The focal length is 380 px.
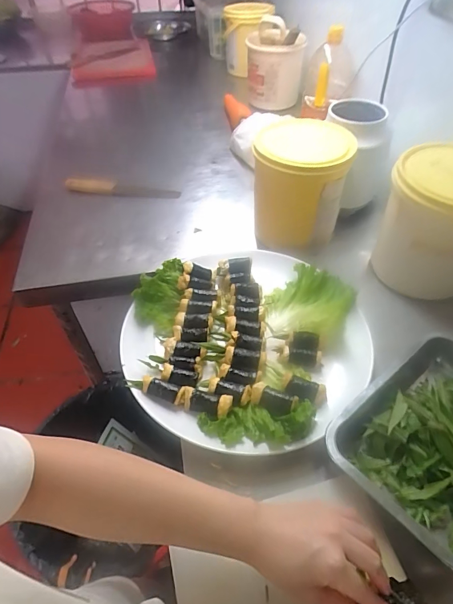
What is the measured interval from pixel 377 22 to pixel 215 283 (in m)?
0.725

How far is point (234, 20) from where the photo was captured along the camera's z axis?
1140 millimetres

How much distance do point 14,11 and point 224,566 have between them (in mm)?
2190

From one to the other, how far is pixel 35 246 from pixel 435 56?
34.85 inches

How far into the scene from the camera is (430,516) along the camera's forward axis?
39.6 cm

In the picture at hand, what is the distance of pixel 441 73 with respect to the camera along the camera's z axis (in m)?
0.800

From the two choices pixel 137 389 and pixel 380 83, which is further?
pixel 380 83

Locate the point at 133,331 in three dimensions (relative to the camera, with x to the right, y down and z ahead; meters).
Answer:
(-0.134, 0.043, 0.546)

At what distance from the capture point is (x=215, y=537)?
327 mm

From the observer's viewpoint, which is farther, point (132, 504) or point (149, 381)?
point (149, 381)

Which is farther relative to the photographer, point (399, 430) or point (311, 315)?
point (311, 315)

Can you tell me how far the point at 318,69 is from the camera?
0.890m

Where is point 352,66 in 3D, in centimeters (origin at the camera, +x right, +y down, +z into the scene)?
(29.1, -54.4, 88.2)

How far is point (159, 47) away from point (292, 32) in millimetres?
823

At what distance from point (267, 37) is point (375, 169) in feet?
2.037

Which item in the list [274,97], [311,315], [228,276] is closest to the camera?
[311,315]

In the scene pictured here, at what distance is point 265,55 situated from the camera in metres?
1.025

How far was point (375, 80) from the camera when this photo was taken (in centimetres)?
79.4

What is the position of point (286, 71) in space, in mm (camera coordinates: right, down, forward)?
(169, -648, 1070)

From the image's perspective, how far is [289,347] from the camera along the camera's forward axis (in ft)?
1.732

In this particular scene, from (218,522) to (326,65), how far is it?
955mm

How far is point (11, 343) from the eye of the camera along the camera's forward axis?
5.100 ft

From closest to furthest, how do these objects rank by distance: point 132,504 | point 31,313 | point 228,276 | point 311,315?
point 132,504 < point 311,315 < point 228,276 < point 31,313
